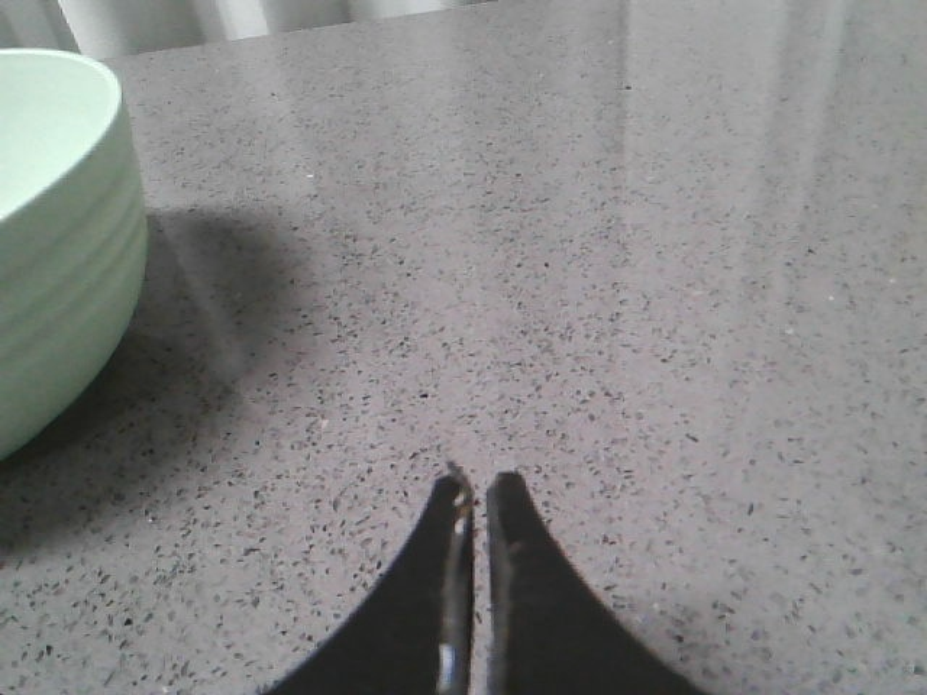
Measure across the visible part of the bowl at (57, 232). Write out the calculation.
True size ~ 12.6 cm
Edges: (73, 54), (73, 401)
Apparent size = 401 - 54 = 347 px
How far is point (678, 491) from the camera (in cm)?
21.0
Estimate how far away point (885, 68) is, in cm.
40.4
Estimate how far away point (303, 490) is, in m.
0.225
